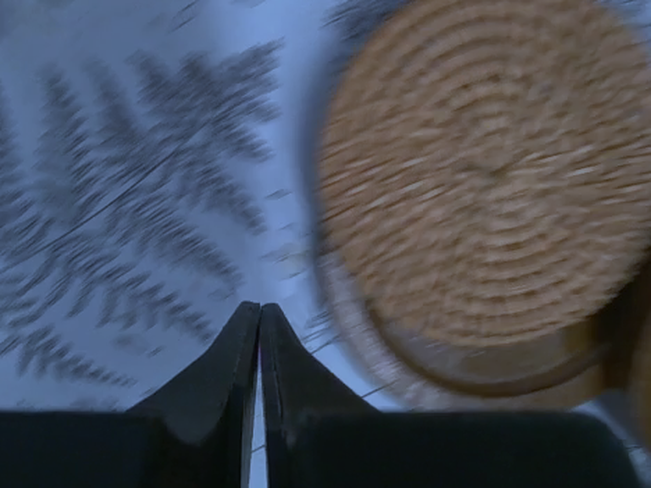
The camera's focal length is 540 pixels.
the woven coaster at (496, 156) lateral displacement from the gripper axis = 6cm right
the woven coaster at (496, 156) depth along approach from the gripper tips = 3cm
